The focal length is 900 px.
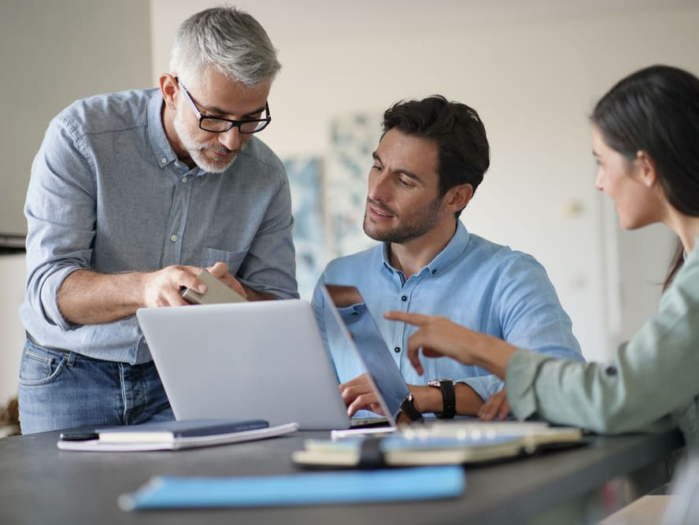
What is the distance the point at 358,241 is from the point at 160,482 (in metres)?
5.50

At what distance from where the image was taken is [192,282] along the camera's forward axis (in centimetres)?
156

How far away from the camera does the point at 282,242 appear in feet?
7.35

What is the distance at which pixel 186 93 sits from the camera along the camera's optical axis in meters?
2.01

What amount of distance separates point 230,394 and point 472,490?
0.77 metres

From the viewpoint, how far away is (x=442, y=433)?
1.11m

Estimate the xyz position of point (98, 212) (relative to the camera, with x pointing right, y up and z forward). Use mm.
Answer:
(-569, 112, 2031)

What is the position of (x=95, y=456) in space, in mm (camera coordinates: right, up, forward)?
(-373, -286, 1319)

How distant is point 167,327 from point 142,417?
0.53 meters

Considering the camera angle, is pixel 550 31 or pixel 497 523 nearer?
pixel 497 523

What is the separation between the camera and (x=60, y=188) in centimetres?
199

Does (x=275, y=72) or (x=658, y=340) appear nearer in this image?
(x=658, y=340)

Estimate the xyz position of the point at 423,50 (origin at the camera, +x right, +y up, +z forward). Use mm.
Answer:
(513, 1476, 6258)

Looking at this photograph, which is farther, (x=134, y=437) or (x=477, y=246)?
(x=477, y=246)

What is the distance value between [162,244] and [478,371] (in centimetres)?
79

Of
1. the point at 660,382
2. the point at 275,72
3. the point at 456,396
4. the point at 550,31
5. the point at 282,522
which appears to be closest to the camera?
the point at 282,522

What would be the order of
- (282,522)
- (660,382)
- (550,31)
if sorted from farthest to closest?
(550,31) > (660,382) > (282,522)

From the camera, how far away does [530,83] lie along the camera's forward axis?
6.04m

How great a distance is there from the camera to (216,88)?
1.96 metres

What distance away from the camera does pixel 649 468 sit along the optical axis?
1.24 metres

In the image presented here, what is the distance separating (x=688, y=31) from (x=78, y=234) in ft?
16.2

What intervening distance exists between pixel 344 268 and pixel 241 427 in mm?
945

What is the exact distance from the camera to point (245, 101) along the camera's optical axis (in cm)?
197
